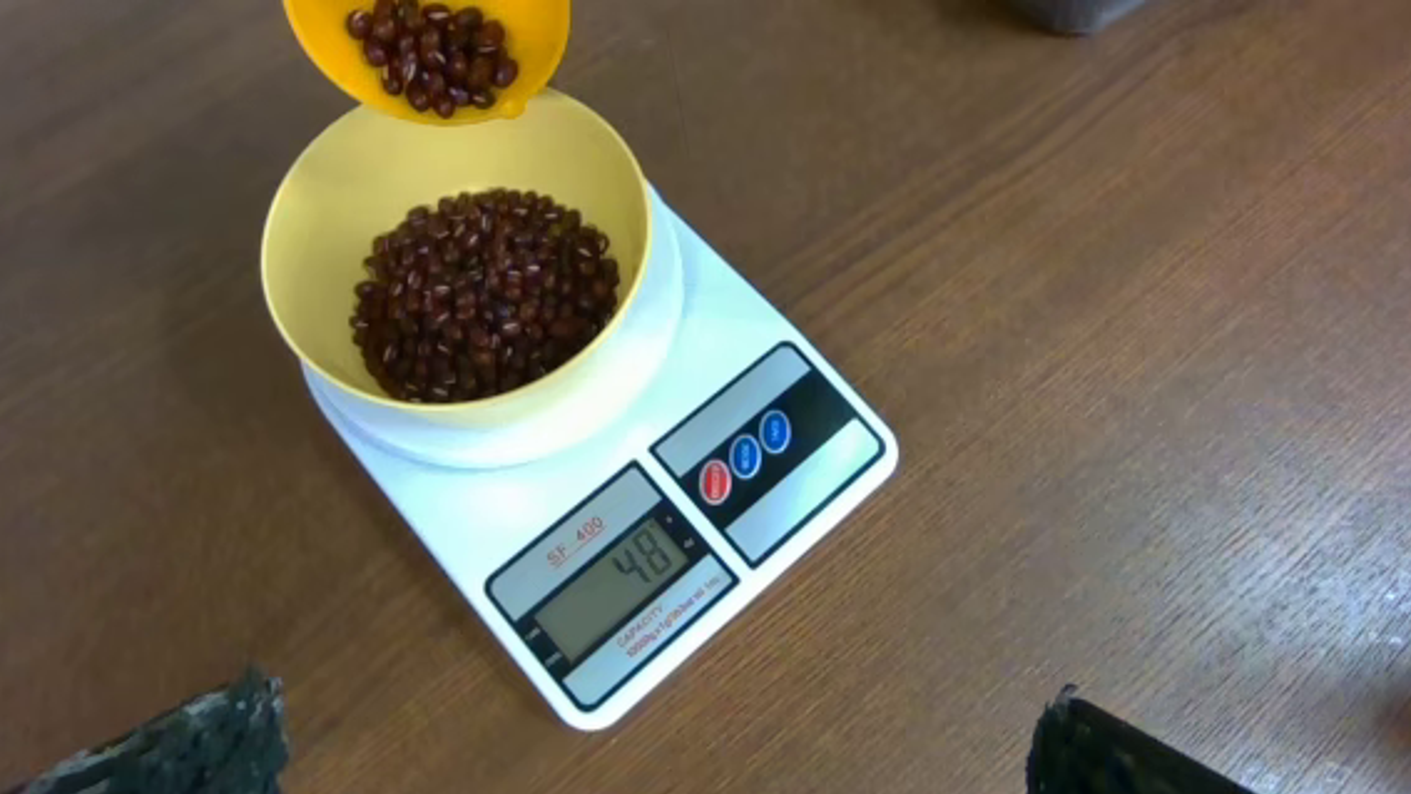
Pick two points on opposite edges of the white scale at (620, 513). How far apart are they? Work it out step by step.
Physical size ≈ 15.1 cm
Opposite edges: (441, 561), (766, 301)
Size in the image = √((766 - 441)² + (561 - 301)²) = 416 px
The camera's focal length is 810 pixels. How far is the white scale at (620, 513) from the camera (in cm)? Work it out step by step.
Depth = focal length · physical size / size in the image = 810 · 15.1 / 416 = 29.4 cm
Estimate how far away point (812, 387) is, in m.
0.30
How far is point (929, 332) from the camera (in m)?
0.33
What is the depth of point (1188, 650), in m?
0.28
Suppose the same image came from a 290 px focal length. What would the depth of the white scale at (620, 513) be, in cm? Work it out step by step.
Depth = focal length · physical size / size in the image = 290 · 15.1 / 416 = 10.5 cm
